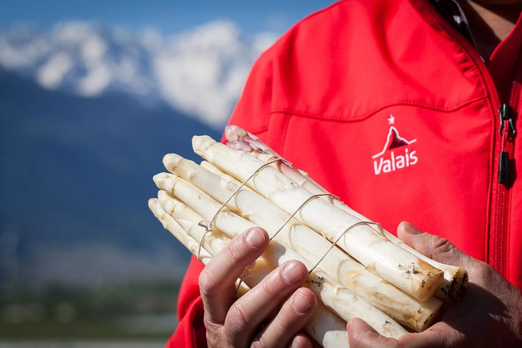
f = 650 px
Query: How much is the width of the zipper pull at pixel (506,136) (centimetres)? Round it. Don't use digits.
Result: One centimetre
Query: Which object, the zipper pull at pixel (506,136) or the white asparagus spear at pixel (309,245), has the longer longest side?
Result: The white asparagus spear
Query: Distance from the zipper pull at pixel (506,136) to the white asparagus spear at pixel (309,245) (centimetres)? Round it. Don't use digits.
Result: Eighteen centimetres
